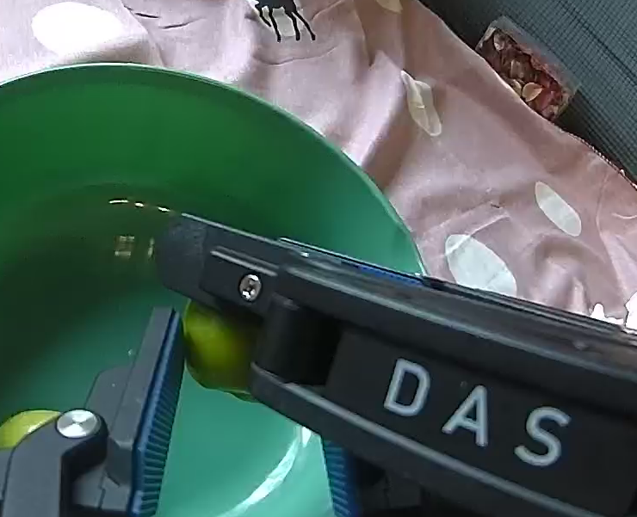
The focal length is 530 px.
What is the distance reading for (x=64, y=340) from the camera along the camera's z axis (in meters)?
0.205

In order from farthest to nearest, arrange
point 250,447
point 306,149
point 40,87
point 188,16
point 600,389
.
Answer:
point 188,16
point 306,149
point 250,447
point 40,87
point 600,389

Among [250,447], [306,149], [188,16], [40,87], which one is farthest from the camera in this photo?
[188,16]

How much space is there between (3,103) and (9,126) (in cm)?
1.0

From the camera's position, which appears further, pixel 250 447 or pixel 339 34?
pixel 339 34

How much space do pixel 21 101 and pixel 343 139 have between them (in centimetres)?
24.9

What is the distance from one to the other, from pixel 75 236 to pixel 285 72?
24.7cm

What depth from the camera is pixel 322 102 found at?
0.406 m

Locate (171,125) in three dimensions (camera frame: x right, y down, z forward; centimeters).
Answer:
(-6.7, -6.1, 23.1)

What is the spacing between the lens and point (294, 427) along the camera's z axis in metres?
0.225

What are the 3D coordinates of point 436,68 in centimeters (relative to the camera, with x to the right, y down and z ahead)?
(13.8, -21.0, 55.9)

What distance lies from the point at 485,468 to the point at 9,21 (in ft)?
1.268

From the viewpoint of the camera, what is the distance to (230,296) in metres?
0.101

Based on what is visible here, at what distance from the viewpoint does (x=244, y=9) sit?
1.369 feet

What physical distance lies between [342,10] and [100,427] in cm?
49.6

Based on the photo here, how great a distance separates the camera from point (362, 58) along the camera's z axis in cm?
48.6

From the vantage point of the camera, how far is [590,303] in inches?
16.36

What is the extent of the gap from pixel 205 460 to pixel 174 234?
0.120 meters

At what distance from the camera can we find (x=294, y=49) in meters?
0.437

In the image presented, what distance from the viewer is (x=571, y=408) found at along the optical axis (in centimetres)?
4.2

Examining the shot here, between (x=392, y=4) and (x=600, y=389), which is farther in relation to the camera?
(x=392, y=4)

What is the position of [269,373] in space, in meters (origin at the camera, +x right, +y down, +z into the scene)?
(-0.006, 0.014, 0.063)

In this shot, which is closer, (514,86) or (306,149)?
(306,149)
